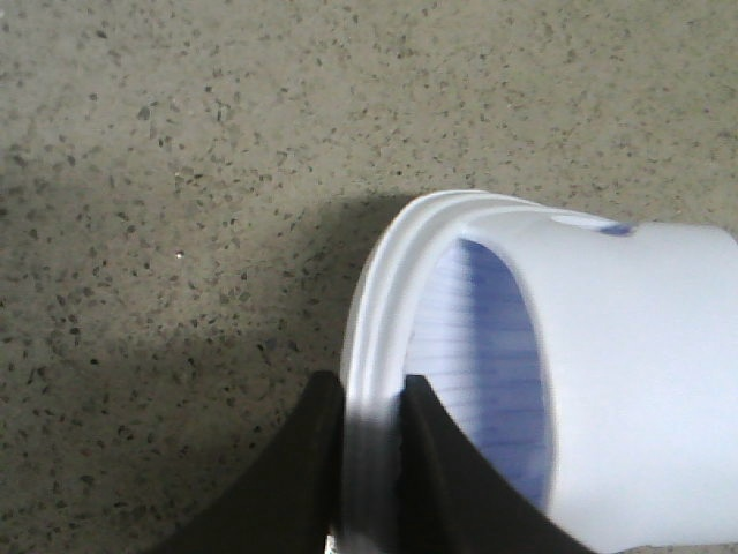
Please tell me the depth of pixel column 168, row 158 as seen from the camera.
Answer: Pixel column 168, row 158 sits 16.6 centimeters from the camera.
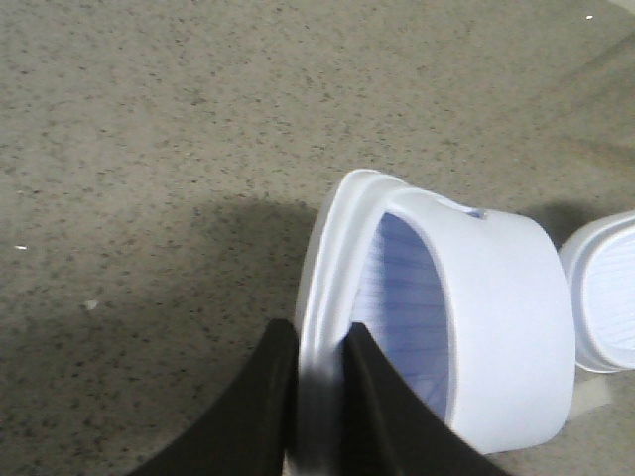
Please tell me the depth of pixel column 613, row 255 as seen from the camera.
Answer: Pixel column 613, row 255 sits 24.8 centimeters from the camera.
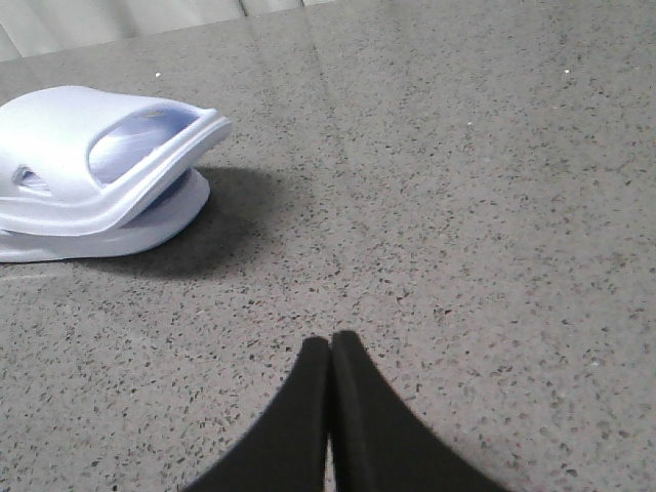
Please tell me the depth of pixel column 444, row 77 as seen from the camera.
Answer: Pixel column 444, row 77 sits 36.7 centimeters from the camera.
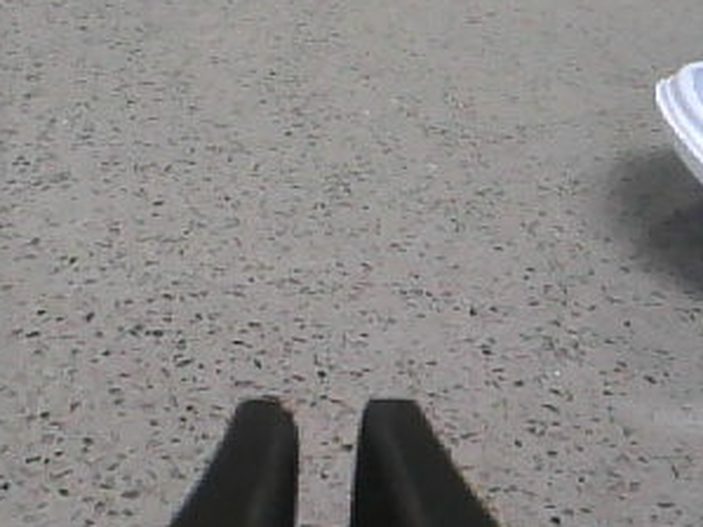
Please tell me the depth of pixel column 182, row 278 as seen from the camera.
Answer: Pixel column 182, row 278 sits 27.0 centimeters from the camera.
